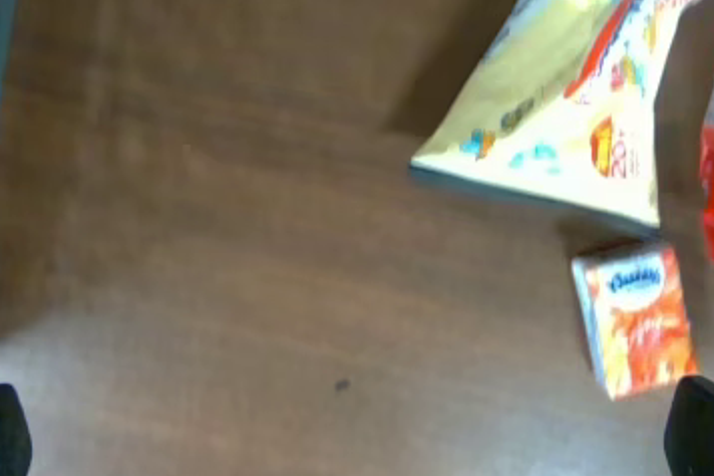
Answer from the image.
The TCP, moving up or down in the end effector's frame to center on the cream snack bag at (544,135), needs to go 4.5 centimetres down.
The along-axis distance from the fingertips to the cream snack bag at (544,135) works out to 22.3 centimetres.
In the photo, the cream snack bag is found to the right of the gripper.
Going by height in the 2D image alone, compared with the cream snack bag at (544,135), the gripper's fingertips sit lower.
